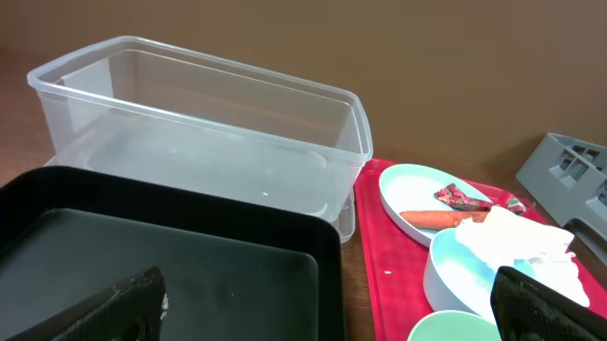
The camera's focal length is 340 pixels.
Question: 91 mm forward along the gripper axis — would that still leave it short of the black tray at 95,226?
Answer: yes

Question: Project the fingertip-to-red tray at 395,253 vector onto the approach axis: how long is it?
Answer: The red tray at 395,253: 217 mm.

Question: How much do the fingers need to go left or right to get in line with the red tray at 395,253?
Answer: Roughly 69 mm to the right for the red tray at 395,253.

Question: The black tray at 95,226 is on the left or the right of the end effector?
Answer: Left.

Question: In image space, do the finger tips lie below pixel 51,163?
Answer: Yes.

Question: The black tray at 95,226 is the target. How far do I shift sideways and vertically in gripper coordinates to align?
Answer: The in-plane displacement from the gripper axis to the black tray at 95,226 amounts to 206 mm to the left and 104 mm down.

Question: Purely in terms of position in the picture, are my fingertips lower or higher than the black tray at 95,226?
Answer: The fingertips are lower in the picture.

